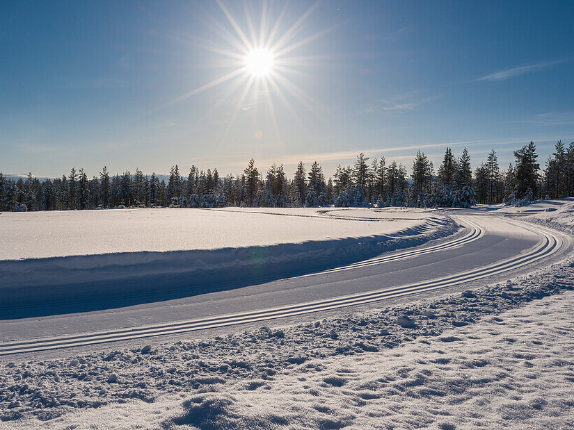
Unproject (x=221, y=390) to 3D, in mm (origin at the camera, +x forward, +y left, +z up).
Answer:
(3602, 748, -1973)

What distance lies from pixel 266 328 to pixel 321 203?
250ft

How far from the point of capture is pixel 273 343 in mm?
4837

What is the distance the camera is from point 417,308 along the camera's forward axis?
21.5ft

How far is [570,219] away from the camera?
87.3ft

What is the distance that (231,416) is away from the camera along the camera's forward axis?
3.12m

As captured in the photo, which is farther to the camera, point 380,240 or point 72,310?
point 380,240

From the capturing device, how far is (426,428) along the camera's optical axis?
3100 mm

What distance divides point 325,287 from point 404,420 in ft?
15.5

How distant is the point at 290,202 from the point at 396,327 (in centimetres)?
7325

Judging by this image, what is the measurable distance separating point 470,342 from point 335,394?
2.64 metres

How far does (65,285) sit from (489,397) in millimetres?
7857

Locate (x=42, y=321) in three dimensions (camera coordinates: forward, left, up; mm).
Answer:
(5216, 4211, -1849)

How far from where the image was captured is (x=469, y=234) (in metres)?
18.5

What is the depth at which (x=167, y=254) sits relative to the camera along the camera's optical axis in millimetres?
8825

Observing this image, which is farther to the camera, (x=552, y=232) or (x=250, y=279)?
(x=552, y=232)

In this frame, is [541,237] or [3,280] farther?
[541,237]

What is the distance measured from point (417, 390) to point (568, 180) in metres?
84.9

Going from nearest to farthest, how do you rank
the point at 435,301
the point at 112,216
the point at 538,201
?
the point at 435,301 → the point at 112,216 → the point at 538,201

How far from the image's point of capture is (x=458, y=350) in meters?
4.80

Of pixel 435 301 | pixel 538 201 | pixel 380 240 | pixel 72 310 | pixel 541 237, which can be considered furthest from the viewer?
pixel 538 201

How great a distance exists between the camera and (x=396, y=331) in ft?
18.1

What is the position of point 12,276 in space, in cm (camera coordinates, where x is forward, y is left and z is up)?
(664, 608, -138)
